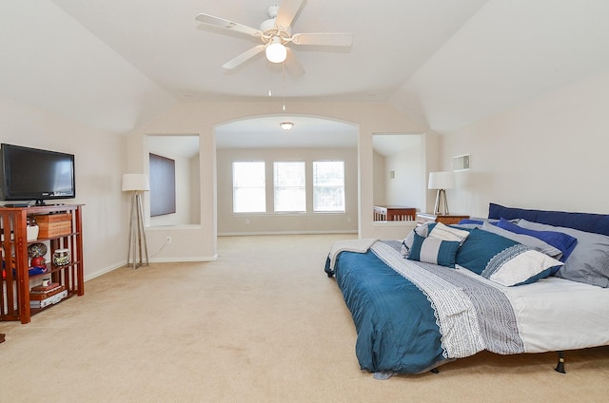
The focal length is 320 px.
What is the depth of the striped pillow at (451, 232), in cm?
286.7
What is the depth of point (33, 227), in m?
2.990
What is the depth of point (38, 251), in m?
3.117
